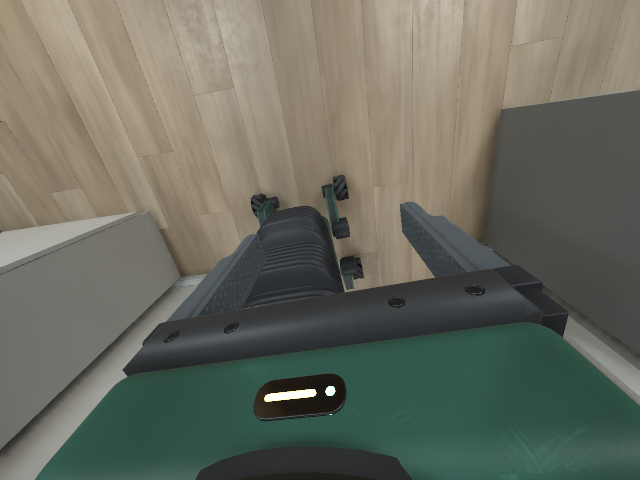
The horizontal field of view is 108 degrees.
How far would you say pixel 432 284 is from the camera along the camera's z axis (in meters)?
0.069

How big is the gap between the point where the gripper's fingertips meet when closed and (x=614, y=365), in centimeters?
94.1

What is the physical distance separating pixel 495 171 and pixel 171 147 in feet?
5.096

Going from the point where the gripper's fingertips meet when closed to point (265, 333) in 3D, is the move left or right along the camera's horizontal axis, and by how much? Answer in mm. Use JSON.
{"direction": "left", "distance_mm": 23}

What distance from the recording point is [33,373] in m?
0.748

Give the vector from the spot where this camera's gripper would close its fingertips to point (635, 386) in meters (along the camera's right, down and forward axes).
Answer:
(0.754, 0.359, 0.382)

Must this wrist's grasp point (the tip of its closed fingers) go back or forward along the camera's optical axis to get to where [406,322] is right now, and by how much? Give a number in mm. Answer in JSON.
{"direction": "back", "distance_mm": 127}

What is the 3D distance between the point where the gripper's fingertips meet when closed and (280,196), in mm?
1081

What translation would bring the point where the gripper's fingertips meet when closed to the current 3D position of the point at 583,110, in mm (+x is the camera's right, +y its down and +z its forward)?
(768, -375, 506)

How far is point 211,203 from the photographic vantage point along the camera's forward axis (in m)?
1.254

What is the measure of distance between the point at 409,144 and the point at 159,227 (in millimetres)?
1392

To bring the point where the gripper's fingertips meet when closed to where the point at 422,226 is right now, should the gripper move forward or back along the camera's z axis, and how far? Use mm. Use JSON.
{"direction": "back", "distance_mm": 55}

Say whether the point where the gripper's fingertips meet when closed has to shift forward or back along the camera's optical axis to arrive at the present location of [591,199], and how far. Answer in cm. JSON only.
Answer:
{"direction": "forward", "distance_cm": 51.5}

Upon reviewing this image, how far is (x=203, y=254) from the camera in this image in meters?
1.387

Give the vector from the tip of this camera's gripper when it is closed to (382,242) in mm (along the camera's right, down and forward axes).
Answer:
(340, 19, 1121)

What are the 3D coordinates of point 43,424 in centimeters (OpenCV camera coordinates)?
(-85.9, 57.3, 73.0)

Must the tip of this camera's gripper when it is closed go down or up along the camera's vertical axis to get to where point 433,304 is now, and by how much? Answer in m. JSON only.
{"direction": "down", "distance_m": 0.023}

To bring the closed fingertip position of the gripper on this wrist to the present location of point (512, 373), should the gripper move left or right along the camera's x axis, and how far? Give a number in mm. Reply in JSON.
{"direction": "right", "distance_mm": 27}

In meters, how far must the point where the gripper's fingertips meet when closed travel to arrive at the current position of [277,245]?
0.608

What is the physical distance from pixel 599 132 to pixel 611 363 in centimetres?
62.9
